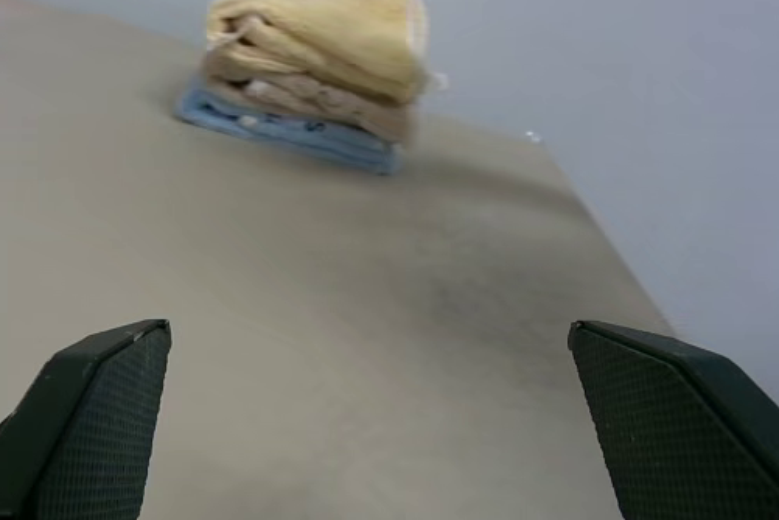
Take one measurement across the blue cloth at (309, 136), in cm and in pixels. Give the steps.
Physical span ≈ 16.0 cm
Endpoints: (181, 98), (399, 164)
Apparent span = √((399 - 181)² + (164 - 98)²) = 228 px
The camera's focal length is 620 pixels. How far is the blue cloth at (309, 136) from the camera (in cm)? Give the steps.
Depth = focal length · physical span / apparent span = 620 · 16.0 / 228 = 43.5 cm
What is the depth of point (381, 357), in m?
0.241
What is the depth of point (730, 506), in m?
0.065
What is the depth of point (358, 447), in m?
0.193
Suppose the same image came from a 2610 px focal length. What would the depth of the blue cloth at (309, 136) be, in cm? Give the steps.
Depth = focal length · physical span / apparent span = 2610 · 16.0 / 228 = 183.2 cm
